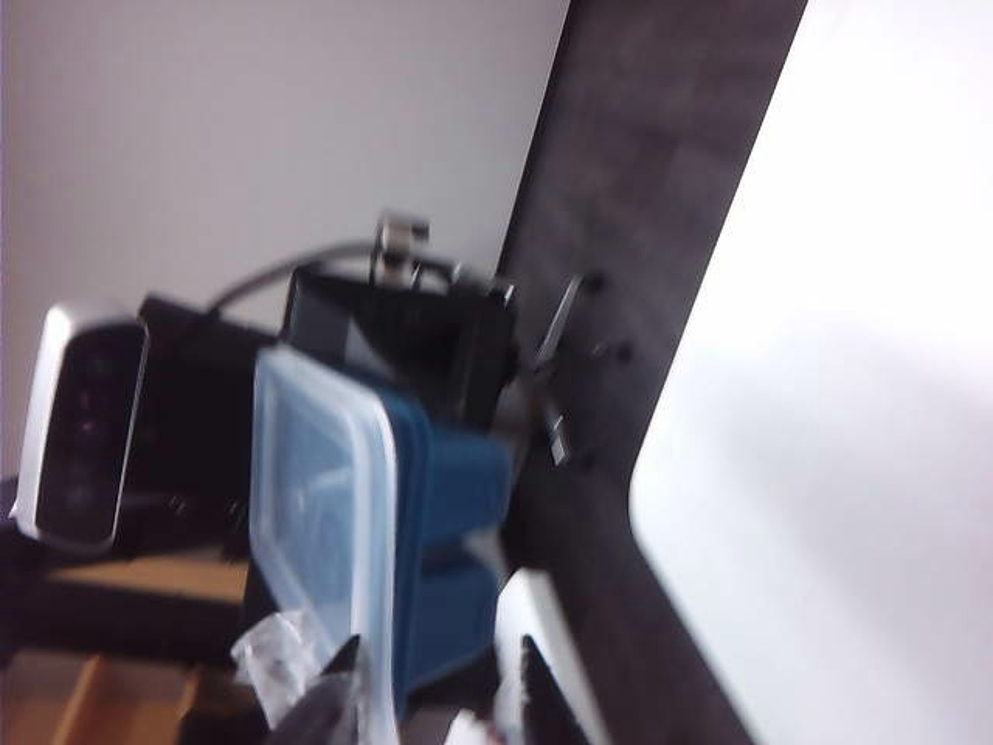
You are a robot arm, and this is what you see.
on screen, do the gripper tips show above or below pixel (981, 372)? Below
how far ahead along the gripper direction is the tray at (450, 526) 41 mm
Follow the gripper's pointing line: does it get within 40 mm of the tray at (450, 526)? Yes
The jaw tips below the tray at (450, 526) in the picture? Yes
